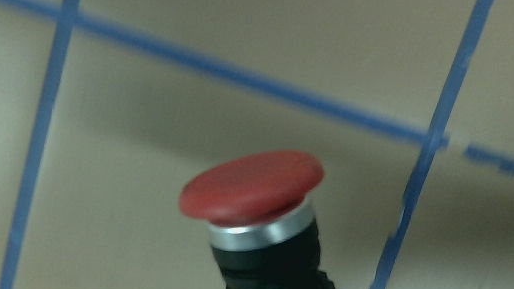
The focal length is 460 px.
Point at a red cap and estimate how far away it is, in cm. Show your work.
Position in the image: (255, 188)
Edge pixels: (181, 210), (322, 170)
Size in pixels = √((322 − 181)² + (210 − 170)²) = 147 px
True size ≈ 4.6 cm
Depth = focal length × true size / size in pixels = 460 × 4.6 / 147 = 14.4 cm
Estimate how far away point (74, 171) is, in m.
0.31
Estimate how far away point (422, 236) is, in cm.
30.8
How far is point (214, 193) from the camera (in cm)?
13.5
